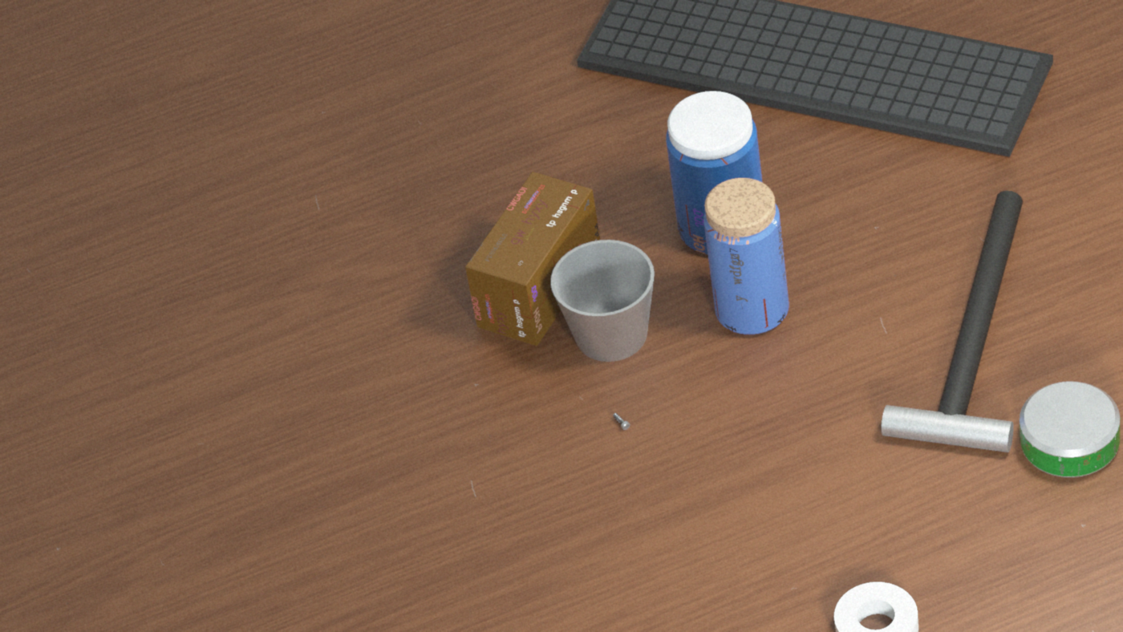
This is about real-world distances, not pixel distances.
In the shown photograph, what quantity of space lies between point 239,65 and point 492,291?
18.45 inches

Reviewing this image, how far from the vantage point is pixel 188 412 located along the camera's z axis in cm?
339.4

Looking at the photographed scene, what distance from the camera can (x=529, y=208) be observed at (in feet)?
11.16

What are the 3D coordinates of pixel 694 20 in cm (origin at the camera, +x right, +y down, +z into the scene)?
(12.8, -28.4, 363.8)

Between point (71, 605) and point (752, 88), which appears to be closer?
point (71, 605)

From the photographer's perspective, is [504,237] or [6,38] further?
[6,38]

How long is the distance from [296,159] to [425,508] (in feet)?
1.52

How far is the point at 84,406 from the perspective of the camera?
3.41 meters

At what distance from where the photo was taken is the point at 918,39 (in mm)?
3584

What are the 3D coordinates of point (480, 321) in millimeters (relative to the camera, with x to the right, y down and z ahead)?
(-73, 5, 3413)

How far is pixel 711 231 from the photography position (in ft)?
10.82

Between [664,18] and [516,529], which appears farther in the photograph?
[664,18]

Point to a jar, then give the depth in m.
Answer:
[707,155], 3.350 m

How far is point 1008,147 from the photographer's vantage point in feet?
11.42

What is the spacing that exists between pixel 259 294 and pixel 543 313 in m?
0.28

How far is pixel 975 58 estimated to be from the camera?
3.56 m

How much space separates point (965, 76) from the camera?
11.625 feet

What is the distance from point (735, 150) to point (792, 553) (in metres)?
0.38

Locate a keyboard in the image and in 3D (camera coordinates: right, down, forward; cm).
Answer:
(826,66), at (25.1, -23.6, 357.8)
